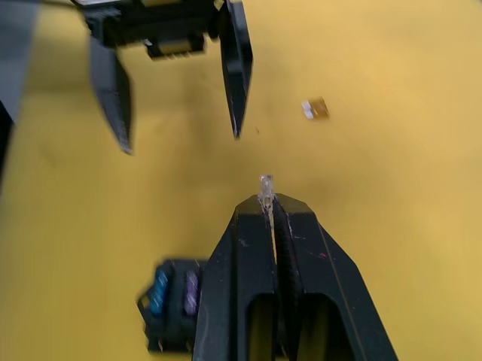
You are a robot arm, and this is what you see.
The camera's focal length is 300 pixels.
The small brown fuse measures 2.1 cm across.
